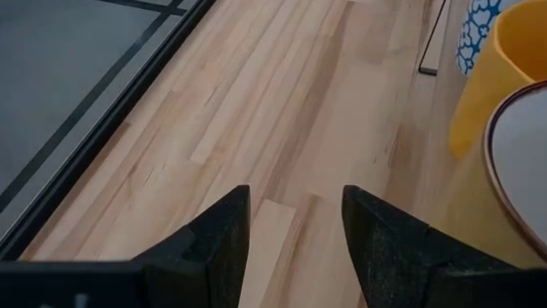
1. From the camera, how far is pixel <187, 153>?
Close to 17.8in.
2. Next, the distance between pixel <121, 108> and pixel <77, 31>.
Around 78.0in, point to point.
3. What distance is pixel <178, 197> from the camera at?
Its depth is about 16.4in.
